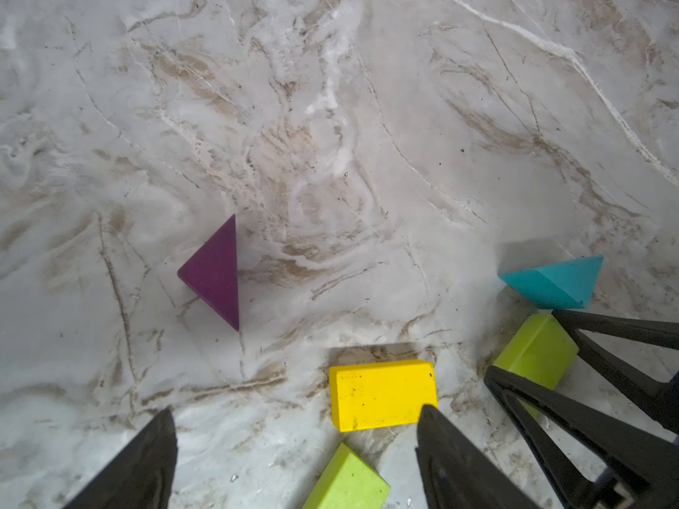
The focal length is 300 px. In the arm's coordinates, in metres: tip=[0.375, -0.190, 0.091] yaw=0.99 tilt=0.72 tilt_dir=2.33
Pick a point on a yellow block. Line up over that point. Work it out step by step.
Yellow block: at (380, 393)
Spot straight below the gripper: (268, 381)
Gap right in the image: about 0.061 m
Gap up in the image: about -0.005 m
Image right, in the arm's axes = (cos(yaw), sin(yaw)) = (cos(0.99), sin(0.99)) = (0.549, 0.836)
Image up, in the arm's axes = (-sin(yaw), cos(yaw)) = (-0.836, 0.549)
Move = gap right * image right + gap up * image up = 0.061 * (0.549, 0.836) + (-0.005) * (-0.836, 0.549) = (0.038, 0.048) m
Goal = tip + move = (0.375, -0.190) + (0.038, 0.048) = (0.413, -0.142) m
Distance to move = sqrt(0.038^2 + 0.048^2) = 0.061 m
Lined up before the move (within 0.02 m)? 0.061 >= 0.02, so no
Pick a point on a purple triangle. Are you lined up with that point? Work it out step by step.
Purple triangle: at (214, 272)
Spot straight below the gripper: (268, 381)
Gap right in the image: about -0.031 m
Gap up in the image: about 0.054 m
Image right, in the arm's axes = (cos(yaw), sin(yaw)) = (cos(0.99), sin(0.99)) = (0.549, 0.836)
Image up, in the arm's axes = (-sin(yaw), cos(yaw)) = (-0.836, 0.549)
Move = gap right * image right + gap up * image up = -0.031 * (0.549, 0.836) + 0.054 * (-0.836, 0.549) = (-0.062, 0.004) m
Goal = tip + move = (0.375, -0.190) + (-0.062, 0.004) = (0.313, -0.186) m
Distance to move = sqrt((-0.062)^2 + 0.004^2) = 0.062 m
Lined up (within 0.02 m)? 0.062 >= 0.02, so no
